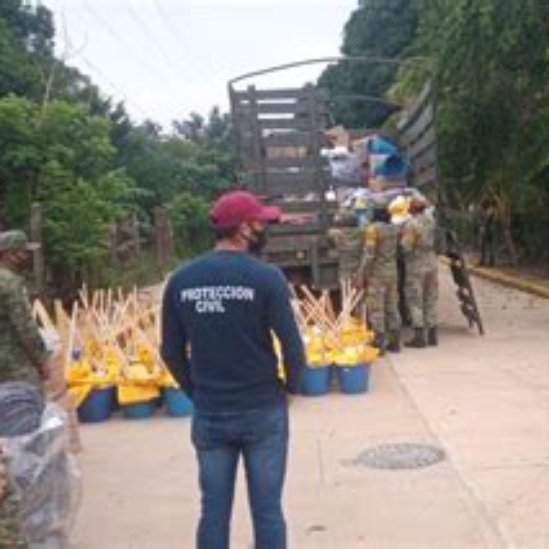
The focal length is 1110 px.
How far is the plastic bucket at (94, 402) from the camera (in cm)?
894.5
